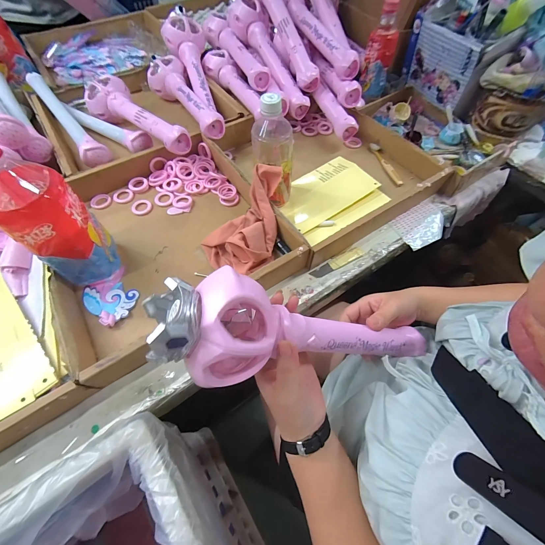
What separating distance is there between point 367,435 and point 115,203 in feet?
1.83

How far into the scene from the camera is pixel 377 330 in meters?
0.33

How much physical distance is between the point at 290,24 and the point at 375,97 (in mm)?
253

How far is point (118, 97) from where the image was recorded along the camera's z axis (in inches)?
22.47

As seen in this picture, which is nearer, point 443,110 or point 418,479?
point 418,479

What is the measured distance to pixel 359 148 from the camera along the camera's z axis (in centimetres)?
61.0

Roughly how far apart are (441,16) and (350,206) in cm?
45.3

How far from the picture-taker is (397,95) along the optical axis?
0.64m

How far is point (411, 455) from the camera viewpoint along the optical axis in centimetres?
21.6

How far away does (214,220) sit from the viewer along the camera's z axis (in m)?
0.50

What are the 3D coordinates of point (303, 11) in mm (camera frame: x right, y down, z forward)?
(72, -597, 600)

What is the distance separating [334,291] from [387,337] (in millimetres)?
122

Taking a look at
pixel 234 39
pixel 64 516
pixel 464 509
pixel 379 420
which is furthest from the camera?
pixel 234 39

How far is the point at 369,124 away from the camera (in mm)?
597

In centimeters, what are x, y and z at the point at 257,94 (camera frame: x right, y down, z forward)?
(-3.3, -37.9, 56.1)

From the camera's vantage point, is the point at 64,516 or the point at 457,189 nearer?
the point at 64,516

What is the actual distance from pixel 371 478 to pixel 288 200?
1.414ft

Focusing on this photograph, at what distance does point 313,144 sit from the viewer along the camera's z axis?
2.032ft

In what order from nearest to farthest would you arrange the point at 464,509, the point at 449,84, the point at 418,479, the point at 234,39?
the point at 464,509 → the point at 418,479 → the point at 449,84 → the point at 234,39

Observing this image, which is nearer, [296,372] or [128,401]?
[296,372]

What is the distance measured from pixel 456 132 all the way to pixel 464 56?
141mm

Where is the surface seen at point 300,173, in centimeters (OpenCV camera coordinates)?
(5.9, -21.2, 56.1)

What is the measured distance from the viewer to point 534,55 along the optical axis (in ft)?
1.65
